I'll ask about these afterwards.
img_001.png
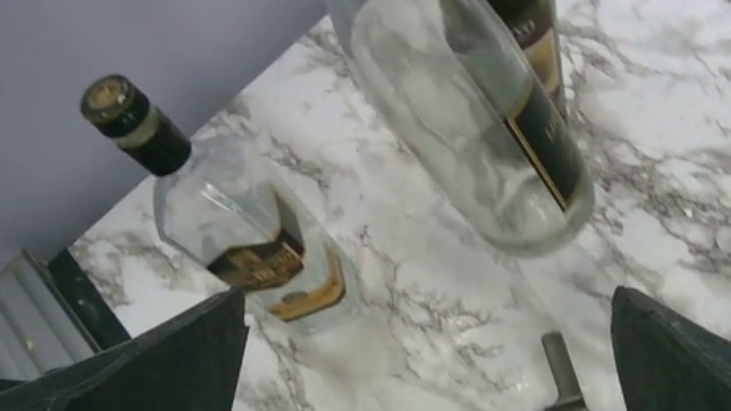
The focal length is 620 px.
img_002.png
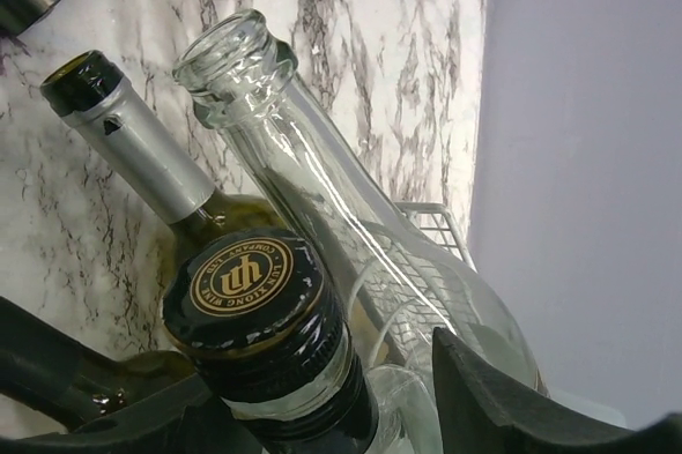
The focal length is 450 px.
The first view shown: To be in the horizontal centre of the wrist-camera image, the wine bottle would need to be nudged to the right.
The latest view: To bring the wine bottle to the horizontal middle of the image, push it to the right.
